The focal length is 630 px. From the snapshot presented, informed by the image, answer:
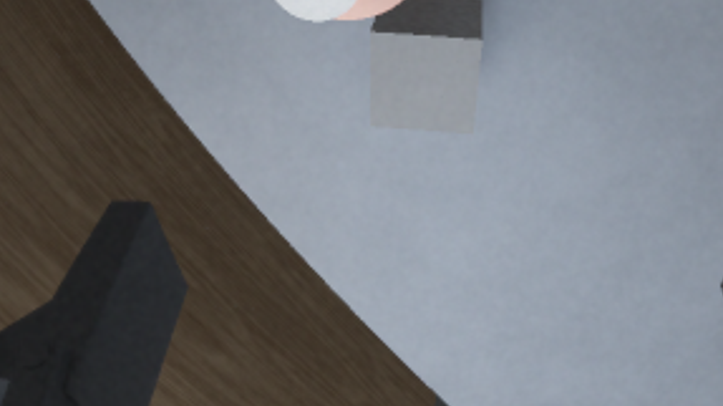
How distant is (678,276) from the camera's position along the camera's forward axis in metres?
0.406

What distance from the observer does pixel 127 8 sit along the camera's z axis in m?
0.342

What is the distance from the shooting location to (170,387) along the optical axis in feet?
2.366

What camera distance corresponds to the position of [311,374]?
37.64 inches

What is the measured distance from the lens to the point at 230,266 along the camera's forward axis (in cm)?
89.6

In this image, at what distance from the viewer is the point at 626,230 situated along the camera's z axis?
38.7 centimetres

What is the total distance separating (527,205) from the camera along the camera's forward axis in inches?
15.18

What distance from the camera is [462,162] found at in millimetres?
372
